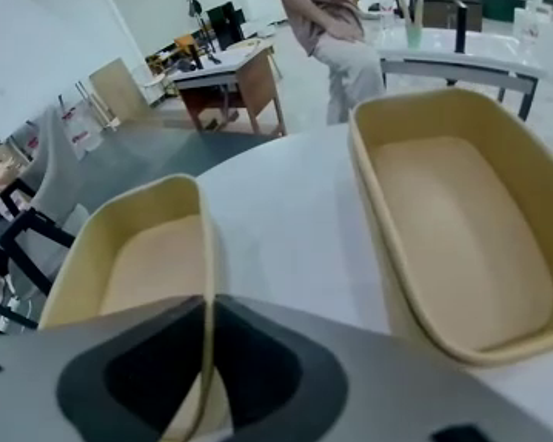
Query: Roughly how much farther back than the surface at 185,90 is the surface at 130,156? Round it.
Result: around 0.3 metres
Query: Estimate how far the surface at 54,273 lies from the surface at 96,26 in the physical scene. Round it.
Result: around 3.5 metres
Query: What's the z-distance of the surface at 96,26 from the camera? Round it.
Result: around 1.8 metres
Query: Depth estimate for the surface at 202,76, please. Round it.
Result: around 1.2 metres
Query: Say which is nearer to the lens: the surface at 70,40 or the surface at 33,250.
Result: the surface at 33,250
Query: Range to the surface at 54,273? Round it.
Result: around 0.5 metres
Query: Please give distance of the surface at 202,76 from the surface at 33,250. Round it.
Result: around 1.3 metres
